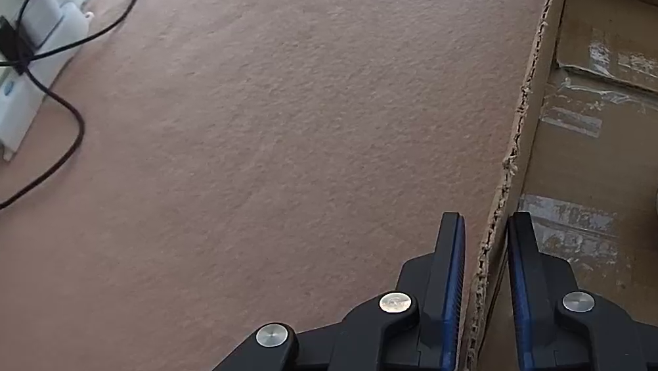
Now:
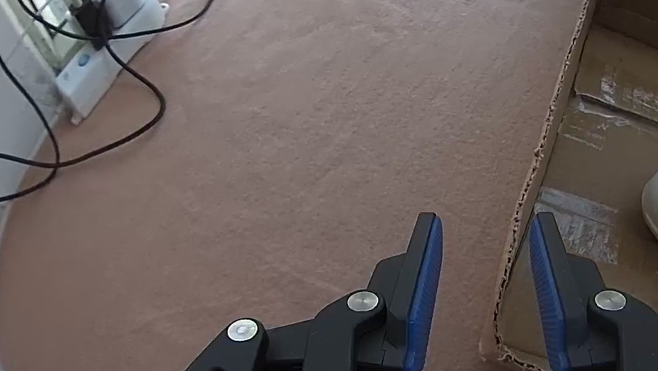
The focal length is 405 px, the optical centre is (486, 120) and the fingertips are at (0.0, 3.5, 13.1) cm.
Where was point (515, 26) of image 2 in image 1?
out of view
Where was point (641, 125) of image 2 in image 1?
[645, 101]
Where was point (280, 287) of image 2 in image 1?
[206, 348]
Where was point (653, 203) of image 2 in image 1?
out of view
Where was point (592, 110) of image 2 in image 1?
[581, 86]
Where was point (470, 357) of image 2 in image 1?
out of view
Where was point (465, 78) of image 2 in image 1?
[415, 59]
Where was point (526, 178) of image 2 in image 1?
[500, 184]
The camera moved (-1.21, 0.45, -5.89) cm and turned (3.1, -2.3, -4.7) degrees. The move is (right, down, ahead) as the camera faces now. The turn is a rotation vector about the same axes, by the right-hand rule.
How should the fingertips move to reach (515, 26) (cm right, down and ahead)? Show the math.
In image 1: out of view, so can't triangulate
Depth by eye ≈ 29.9 cm
Right of the camera ≈ 2.2 cm
Down from the camera ≈ -7.1 cm
Offset = (right, down, depth) − fingertips = (2.2, -7.1, 29.9) − (0.0, 3.5, 13.1) = (2.2, -10.6, 16.8) cm
Is that point where the fingertips would close? no
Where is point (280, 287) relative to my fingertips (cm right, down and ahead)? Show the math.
In image 1: (206, 348)
Lens distortion: too large to triangulate
Depth by eye ≈ 17.5 cm
Right of the camera ≈ -10.6 cm
Down from the camera ≈ 8.5 cm
Offset = (right, down, depth) − fingertips = (-10.6, 8.5, 17.5) − (0.0, 3.5, 13.1) = (-10.6, 5.0, 4.4) cm
Is that point where the fingertips would close? no
